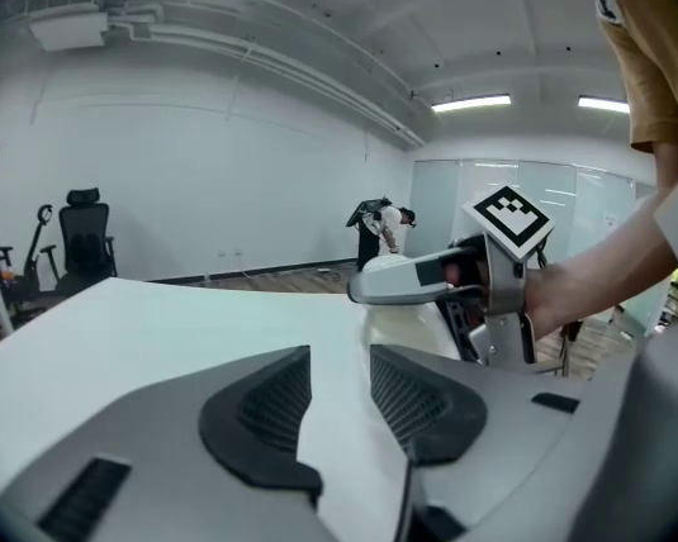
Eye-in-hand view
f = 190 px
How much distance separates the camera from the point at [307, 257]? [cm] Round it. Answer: 317
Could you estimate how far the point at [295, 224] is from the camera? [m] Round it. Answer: 2.85
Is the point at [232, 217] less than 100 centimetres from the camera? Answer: no
